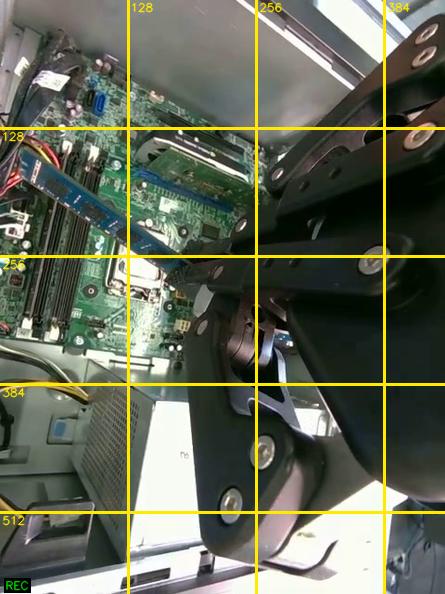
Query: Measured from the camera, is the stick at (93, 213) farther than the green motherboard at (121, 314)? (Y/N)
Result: N
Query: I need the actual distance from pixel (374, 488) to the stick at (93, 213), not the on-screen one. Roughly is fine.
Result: 138 mm
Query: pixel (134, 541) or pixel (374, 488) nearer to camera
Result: pixel (374, 488)
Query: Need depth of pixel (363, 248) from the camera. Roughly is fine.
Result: 66 mm
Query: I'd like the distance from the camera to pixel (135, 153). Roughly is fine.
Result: 307 mm
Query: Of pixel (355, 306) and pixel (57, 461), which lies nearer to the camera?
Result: pixel (355, 306)
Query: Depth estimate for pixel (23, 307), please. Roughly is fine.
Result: 284 mm
